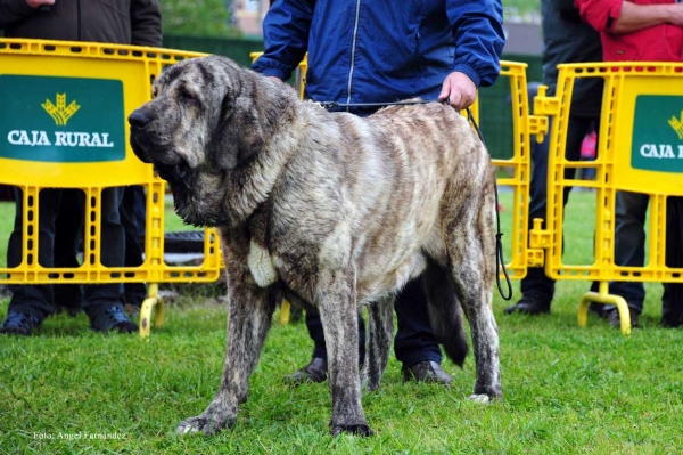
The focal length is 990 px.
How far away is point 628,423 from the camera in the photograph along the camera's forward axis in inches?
171

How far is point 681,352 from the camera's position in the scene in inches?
234

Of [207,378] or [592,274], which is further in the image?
[592,274]

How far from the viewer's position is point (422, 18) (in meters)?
4.84

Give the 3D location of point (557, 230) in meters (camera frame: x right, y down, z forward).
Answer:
(1.57, 0.02, 7.17)

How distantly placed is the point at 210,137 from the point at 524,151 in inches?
156

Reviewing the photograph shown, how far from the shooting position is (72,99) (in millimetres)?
6262

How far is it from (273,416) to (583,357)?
2.15 m

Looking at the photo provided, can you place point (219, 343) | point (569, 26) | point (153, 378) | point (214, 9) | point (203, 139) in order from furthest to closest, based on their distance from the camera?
point (214, 9) → point (569, 26) → point (219, 343) → point (153, 378) → point (203, 139)

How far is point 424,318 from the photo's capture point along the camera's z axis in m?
5.43

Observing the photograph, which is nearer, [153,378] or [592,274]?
[153,378]

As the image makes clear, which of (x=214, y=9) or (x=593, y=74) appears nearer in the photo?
(x=593, y=74)

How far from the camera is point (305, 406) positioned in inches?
181

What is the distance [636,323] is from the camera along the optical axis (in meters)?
7.11

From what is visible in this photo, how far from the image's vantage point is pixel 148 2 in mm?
7125

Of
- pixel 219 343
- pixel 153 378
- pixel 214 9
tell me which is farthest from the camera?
pixel 214 9

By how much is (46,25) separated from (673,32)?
171 inches

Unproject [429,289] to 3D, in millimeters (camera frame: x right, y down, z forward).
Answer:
(446, 311, 4988)

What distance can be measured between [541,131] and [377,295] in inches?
126

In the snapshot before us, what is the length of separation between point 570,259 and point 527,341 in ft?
13.0

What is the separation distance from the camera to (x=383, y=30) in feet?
15.8

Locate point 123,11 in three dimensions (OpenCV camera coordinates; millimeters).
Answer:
(-1508, -1488, 6828)

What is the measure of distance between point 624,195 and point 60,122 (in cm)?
403
